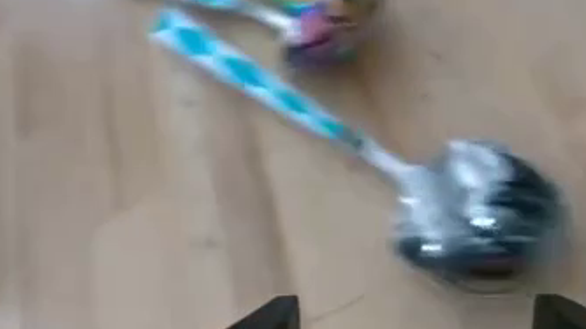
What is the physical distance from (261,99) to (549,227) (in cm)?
12.5

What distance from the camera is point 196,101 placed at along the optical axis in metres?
0.247

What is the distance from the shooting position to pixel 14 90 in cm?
33.8

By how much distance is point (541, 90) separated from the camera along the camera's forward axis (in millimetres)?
162

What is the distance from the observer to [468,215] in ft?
0.451

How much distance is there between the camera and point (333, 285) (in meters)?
0.178

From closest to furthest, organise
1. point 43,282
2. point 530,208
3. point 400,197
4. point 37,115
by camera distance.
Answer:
point 530,208 < point 400,197 < point 43,282 < point 37,115

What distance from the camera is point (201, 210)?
223mm

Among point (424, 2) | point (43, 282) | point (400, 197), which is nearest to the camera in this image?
point (400, 197)

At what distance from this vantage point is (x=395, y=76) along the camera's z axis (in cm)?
19.3

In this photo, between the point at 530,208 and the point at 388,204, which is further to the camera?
the point at 388,204

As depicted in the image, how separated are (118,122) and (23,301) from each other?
0.298 feet

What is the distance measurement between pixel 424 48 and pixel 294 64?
4.7cm

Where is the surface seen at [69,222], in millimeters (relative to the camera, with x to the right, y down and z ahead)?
(-99, 27, 267)

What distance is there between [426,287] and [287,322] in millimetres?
79

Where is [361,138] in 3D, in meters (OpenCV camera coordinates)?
(0.023, -0.009, 0.190)

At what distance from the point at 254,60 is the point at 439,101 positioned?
8.5cm

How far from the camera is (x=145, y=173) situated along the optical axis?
0.249m

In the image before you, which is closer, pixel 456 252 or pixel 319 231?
pixel 456 252

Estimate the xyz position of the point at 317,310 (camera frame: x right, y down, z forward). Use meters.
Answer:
(0.008, 0.046, 0.178)

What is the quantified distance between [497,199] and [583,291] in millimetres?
34

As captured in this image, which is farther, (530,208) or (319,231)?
(319,231)

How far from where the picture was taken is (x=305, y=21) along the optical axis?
20.8 centimetres
